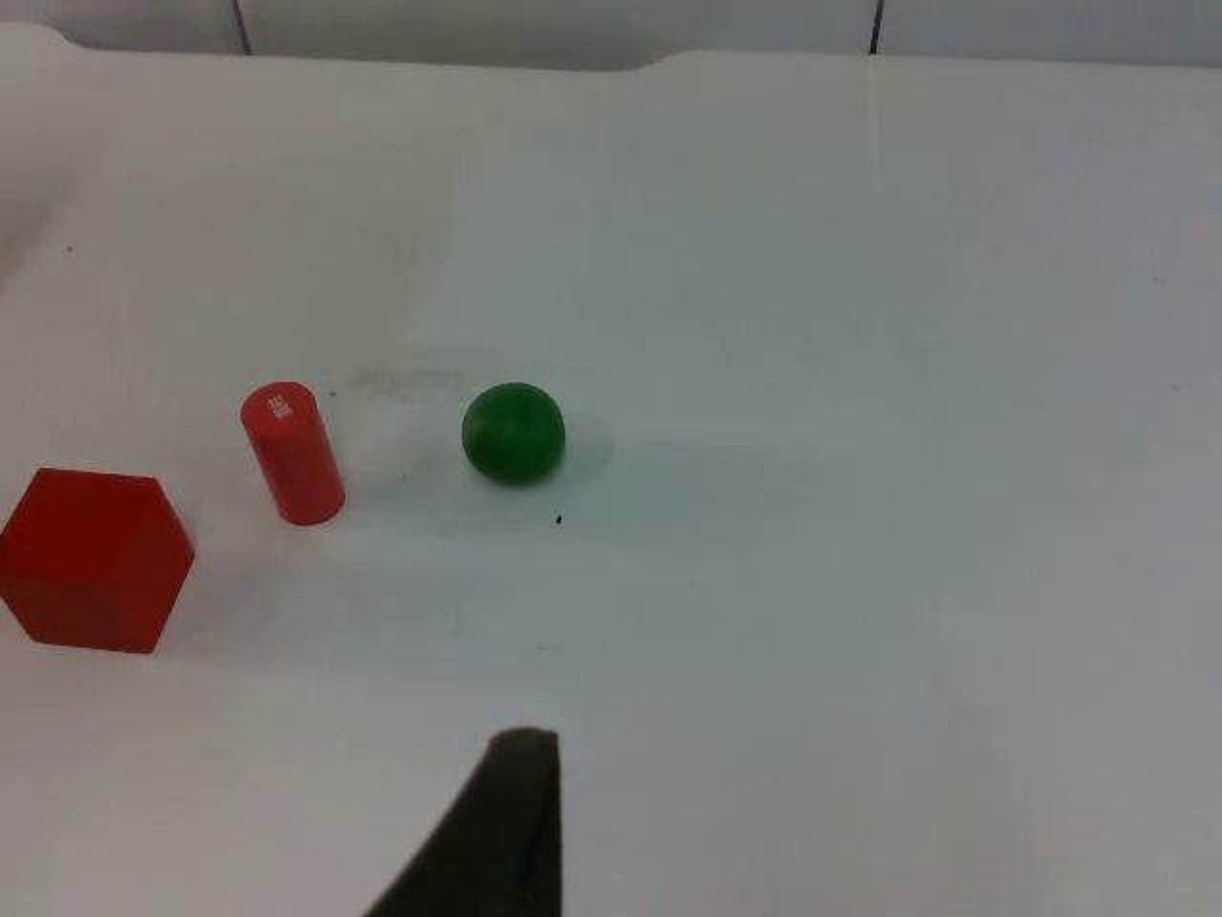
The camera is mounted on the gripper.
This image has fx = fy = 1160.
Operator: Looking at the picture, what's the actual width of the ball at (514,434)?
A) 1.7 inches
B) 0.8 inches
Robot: A
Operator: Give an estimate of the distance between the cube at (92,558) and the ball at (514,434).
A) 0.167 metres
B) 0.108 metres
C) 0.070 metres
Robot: A
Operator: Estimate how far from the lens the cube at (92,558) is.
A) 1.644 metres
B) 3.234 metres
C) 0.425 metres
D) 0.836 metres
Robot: C
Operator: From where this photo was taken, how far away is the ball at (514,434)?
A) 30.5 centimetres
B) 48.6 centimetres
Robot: B
